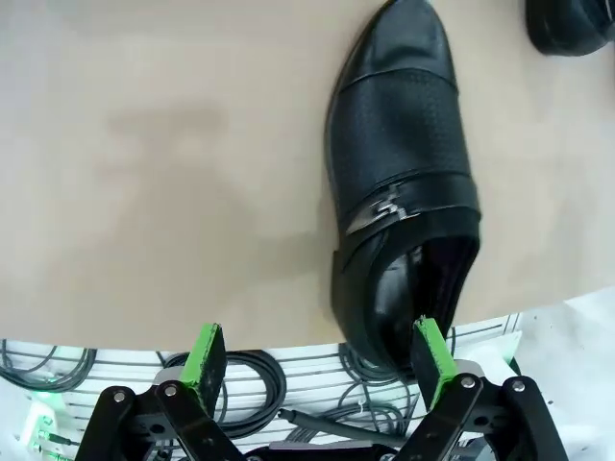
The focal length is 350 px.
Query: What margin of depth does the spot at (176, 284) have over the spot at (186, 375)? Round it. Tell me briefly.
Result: The difference in camera distance, the spot at (176, 284) minus the spot at (186, 375), is 14 centimetres.
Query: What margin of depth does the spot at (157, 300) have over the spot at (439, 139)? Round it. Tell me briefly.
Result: The difference in camera distance, the spot at (157, 300) minus the spot at (439, 139), is 4 centimetres.
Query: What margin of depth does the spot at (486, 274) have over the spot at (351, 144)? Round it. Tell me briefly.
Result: The difference in camera distance, the spot at (486, 274) minus the spot at (351, 144), is 11 centimetres.
